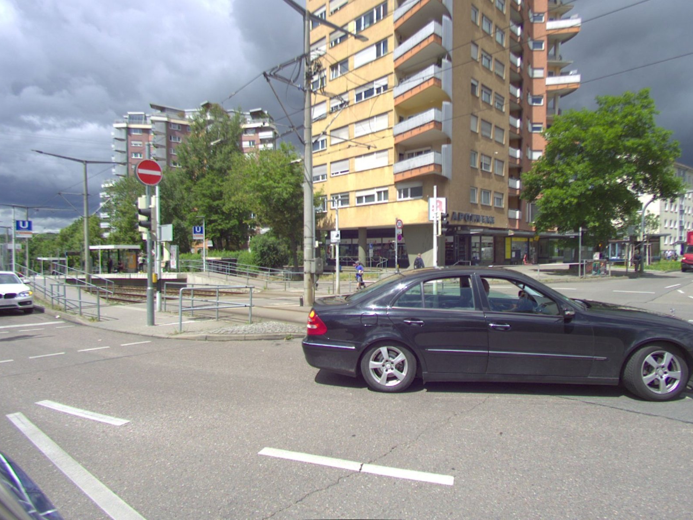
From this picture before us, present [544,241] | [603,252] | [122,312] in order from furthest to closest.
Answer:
[544,241] > [603,252] > [122,312]

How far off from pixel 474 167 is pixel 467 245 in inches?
240

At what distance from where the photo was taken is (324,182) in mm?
39014

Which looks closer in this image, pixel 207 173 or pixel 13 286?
pixel 13 286

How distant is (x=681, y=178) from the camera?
80.4 feet

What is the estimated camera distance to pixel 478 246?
113ft

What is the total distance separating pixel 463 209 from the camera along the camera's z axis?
1293 inches

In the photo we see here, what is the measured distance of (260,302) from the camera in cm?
1654

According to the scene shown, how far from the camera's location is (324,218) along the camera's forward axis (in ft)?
127

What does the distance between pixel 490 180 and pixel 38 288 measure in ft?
105

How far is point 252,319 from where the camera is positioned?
11.6 metres

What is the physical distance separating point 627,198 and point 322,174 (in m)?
24.0

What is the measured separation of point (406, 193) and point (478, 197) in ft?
20.0

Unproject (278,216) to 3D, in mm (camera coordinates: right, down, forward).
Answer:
(-5534, -3459, 35620)

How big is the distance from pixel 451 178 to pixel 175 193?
49.6 m

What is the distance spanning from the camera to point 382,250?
3884cm

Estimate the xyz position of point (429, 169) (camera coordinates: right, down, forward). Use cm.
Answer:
(553, -584, 2863)

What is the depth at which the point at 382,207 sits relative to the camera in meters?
33.6

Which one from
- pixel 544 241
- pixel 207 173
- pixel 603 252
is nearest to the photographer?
pixel 603 252

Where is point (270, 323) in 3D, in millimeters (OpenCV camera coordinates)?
(-1661, 1375, 9584)

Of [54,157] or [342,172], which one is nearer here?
[54,157]

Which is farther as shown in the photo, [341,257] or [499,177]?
[341,257]

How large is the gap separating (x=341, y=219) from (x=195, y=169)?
132 feet
